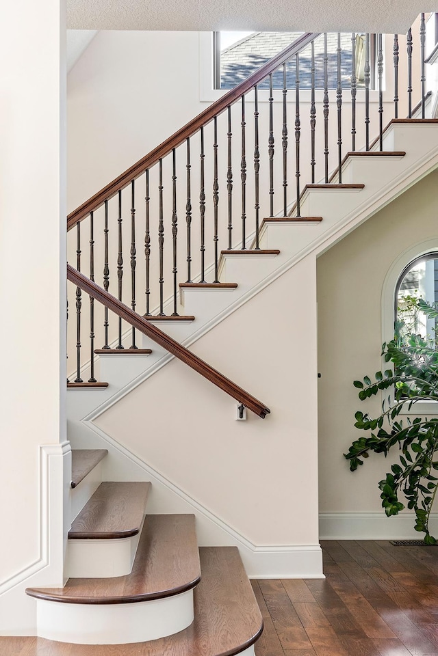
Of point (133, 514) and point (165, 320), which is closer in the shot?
point (133, 514)

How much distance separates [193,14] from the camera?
3266mm

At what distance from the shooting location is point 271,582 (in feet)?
10.8

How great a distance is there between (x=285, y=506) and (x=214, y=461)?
0.49m

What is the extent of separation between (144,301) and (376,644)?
122 inches

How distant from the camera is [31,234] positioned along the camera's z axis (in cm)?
248

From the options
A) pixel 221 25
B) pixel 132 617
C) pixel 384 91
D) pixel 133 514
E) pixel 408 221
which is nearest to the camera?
pixel 132 617

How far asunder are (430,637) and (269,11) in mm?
3211

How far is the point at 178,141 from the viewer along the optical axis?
139 inches

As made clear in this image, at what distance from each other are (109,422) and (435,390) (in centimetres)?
205

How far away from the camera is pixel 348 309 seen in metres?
4.27

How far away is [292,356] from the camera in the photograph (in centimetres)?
347

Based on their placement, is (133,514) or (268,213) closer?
(133,514)

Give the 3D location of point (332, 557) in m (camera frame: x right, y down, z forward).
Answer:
(0.71, 1.44, 3.71)

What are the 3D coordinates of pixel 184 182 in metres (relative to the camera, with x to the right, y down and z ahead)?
(-0.29, -1.22, 4.95)

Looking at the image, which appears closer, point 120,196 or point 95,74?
point 120,196

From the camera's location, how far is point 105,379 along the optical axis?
3.47m

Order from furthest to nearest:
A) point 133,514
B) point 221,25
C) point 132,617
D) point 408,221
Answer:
point 408,221
point 221,25
point 133,514
point 132,617

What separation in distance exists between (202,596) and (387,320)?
2.40 meters

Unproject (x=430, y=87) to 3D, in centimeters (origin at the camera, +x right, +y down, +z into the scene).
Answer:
(140, -159, 391)

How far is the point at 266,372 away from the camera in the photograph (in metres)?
3.47

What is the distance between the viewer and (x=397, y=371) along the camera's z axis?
402 centimetres

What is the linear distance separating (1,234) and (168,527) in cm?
174
